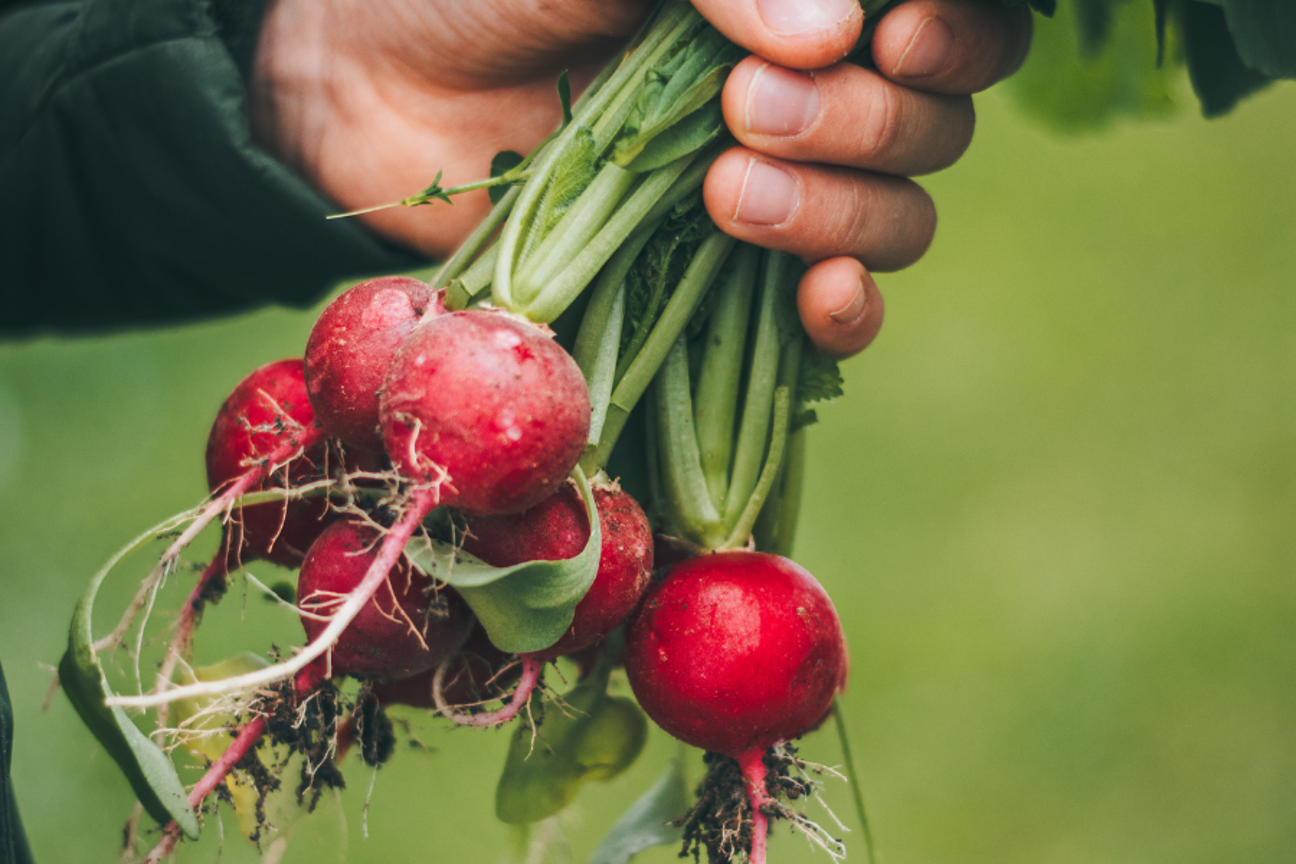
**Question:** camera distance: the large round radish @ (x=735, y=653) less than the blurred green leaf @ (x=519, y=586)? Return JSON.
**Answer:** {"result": false}

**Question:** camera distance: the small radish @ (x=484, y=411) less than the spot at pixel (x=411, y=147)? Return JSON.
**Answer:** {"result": true}

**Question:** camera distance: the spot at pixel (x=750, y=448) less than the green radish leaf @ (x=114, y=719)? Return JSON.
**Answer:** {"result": false}

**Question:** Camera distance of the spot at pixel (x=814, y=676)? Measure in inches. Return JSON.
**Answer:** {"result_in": 9.4}

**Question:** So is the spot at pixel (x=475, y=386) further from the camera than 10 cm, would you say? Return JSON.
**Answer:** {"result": true}

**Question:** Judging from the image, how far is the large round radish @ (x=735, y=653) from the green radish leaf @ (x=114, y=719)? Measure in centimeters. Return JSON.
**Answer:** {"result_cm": 10.3}

